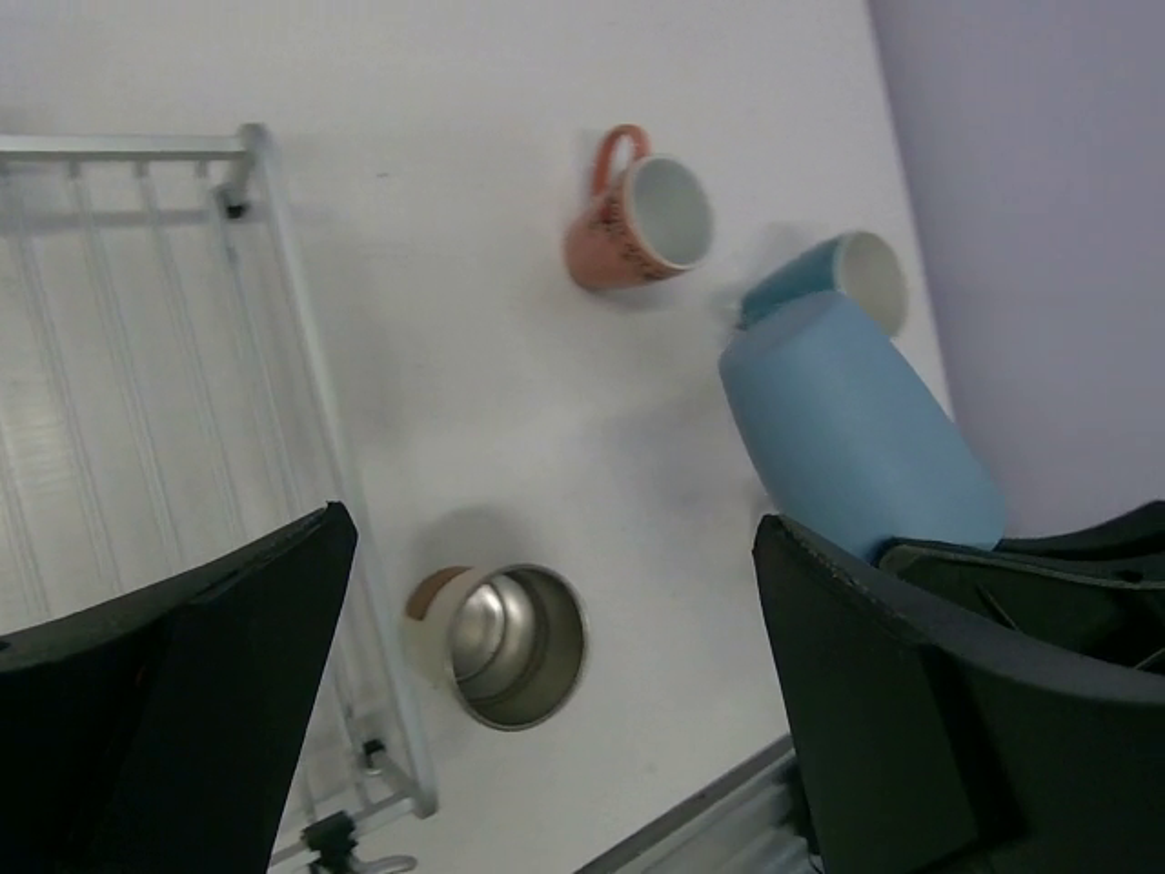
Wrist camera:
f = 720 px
<question>How wide does the salmon-pink mug measure (centimeters)? Roughly is fine. Tell me briefly.</question>
<answer>Around 8 cm across.</answer>
<question>Say the depth of the dish rack. Answer in centimeters. Roughly is fine. Tell me briefly.</question>
<answer>Roughly 34 cm.</answer>
<question>Measure the salmon-pink mug at (665,219) to the blue cup at (856,264), straight line. Answer in centimeters. Roughly is fine. Tell me briefly.</question>
<answer>About 16 cm apart.</answer>
